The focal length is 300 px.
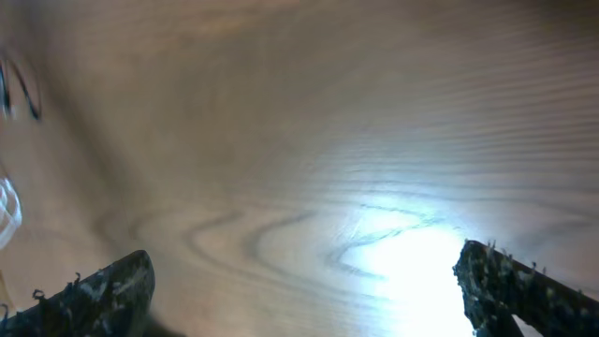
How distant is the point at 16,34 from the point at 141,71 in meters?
0.275

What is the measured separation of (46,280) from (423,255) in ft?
2.343

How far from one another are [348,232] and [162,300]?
0.311m

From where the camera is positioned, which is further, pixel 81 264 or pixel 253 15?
pixel 81 264

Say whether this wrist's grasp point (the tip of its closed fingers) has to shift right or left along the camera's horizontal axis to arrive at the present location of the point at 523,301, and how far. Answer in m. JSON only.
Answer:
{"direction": "right", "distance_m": 0.051}

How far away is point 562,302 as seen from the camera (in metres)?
0.063

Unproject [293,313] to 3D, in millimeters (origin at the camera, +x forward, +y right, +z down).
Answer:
(317, -4, 153)

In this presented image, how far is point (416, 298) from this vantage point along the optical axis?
0.825 feet

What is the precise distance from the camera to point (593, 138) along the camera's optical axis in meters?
0.179

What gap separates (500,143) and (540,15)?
0.256 ft

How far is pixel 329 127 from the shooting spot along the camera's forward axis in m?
0.254

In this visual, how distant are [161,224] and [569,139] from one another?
405mm

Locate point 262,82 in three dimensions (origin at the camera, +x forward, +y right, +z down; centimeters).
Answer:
(27.5, -3.1, -7.6)

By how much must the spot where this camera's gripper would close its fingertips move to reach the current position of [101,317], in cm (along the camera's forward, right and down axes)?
(-2.1, -4.8, 0.2)

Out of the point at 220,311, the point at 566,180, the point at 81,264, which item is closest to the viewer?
the point at 566,180

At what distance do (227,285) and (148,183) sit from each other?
0.161 meters

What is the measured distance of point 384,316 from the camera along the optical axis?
0.269 meters

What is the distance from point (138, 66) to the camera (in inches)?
13.55

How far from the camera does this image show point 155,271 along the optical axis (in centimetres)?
41.7

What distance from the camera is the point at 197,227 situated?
0.357 m

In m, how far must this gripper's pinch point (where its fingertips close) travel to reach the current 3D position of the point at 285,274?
0.229

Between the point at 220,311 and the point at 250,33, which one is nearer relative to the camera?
the point at 250,33

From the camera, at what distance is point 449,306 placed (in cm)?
24.0

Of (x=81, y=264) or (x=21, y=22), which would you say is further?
(x=81, y=264)

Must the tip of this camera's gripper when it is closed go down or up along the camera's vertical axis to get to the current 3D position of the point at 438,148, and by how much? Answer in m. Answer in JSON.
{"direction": "up", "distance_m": 0.049}

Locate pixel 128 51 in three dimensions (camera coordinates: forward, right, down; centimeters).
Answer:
(34.6, -19.3, -13.2)

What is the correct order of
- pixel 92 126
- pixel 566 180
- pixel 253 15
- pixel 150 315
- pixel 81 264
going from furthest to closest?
1. pixel 81 264
2. pixel 150 315
3. pixel 92 126
4. pixel 253 15
5. pixel 566 180
